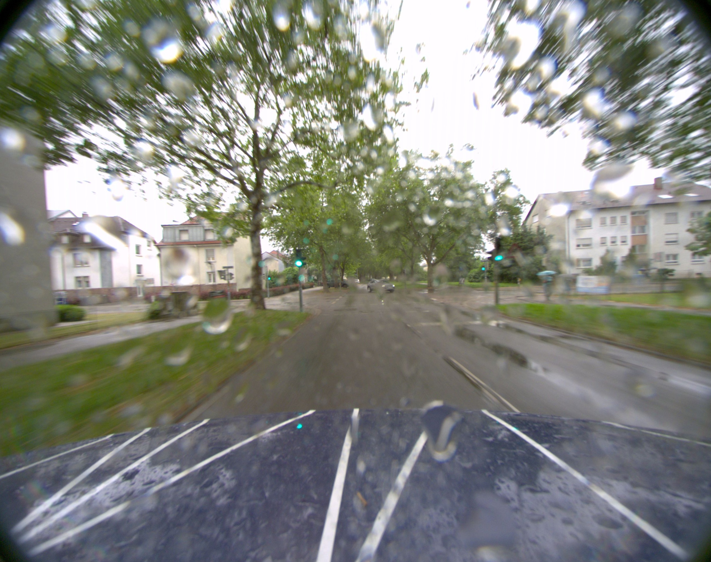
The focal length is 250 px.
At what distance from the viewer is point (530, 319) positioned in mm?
8483

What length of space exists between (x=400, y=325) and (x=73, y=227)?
5035 cm

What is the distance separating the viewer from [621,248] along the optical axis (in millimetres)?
34430

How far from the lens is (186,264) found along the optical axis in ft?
108

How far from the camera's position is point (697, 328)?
19.6 ft

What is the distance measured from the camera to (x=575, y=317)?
8.57 m

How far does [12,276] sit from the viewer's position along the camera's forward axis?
10703 millimetres

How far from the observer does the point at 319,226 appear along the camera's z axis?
94.7 feet

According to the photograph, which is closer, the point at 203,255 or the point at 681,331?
the point at 681,331

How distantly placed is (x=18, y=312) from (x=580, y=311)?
2352 cm

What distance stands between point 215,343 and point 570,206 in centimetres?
4656

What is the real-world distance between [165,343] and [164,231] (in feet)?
110

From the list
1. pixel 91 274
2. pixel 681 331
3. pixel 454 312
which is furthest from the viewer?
pixel 91 274

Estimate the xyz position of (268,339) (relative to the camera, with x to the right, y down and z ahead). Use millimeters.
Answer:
(-2423, 1526, 6807)

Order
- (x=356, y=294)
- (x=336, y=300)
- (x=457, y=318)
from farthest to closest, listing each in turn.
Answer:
(x=356, y=294) > (x=336, y=300) > (x=457, y=318)

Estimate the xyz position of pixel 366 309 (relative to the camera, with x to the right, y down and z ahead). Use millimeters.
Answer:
(577, 1494, 14422)

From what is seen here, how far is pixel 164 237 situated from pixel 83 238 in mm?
10581

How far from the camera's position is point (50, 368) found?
5.29m

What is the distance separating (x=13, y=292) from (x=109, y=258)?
28738 millimetres

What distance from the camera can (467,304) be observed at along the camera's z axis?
15.2 meters

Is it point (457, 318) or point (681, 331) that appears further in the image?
point (457, 318)

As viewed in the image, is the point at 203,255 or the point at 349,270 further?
the point at 349,270

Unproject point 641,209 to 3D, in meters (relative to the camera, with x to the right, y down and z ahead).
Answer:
(38.75, -10.10, 33.99)
